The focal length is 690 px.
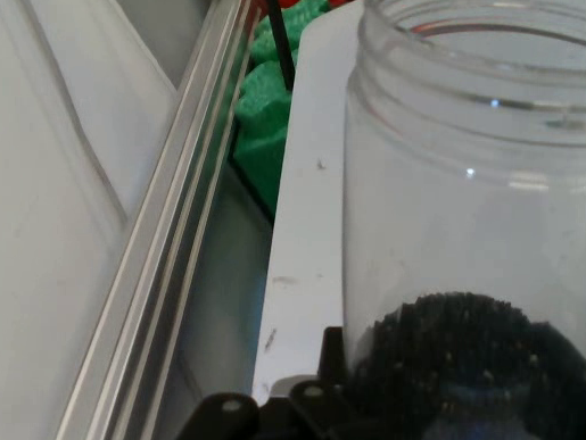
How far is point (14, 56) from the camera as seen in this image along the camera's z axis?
2.107 ft

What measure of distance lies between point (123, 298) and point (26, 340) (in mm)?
83

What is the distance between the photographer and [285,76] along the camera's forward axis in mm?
817

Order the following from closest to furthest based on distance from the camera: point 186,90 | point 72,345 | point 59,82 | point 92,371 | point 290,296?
point 290,296, point 92,371, point 72,345, point 59,82, point 186,90

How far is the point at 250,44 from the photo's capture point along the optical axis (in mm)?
983

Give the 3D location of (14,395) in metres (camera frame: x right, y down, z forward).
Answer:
(-0.210, 0.132, 0.525)

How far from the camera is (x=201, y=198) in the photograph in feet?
2.391

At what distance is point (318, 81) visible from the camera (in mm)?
699

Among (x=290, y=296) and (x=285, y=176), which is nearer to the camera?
(x=290, y=296)

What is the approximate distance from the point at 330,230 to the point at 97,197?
27.9 cm

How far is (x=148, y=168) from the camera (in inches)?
29.90

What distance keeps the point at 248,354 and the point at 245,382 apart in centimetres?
4.0

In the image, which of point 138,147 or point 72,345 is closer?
point 72,345

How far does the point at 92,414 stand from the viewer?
1.663 ft

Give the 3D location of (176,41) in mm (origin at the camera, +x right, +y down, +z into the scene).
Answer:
(-155, -240, 941)

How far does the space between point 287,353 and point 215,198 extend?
0.340 meters

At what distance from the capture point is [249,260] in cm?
95.1

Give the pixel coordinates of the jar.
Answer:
(505, 230)
